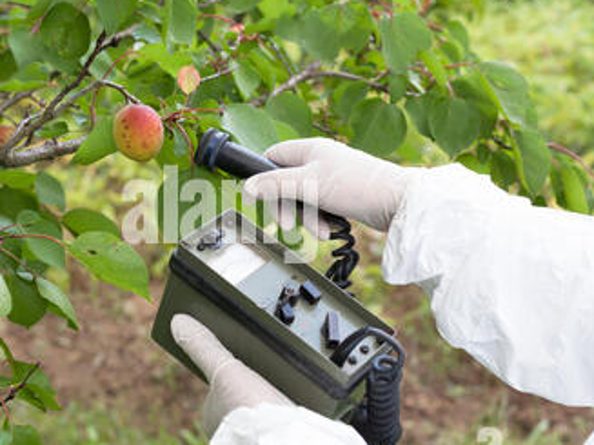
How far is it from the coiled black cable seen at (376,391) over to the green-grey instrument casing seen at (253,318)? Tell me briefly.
Roughly 11.1 cm in a straight line.

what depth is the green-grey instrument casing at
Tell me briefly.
Estimated at 90.4 cm.

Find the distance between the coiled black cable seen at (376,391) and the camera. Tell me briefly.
The camera is 86.5 cm from the coiled black cable seen at (376,391).

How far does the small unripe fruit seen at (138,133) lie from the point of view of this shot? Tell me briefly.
Its depth is about 92.9 cm.

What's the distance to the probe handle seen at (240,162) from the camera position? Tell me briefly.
97.0 cm or so.

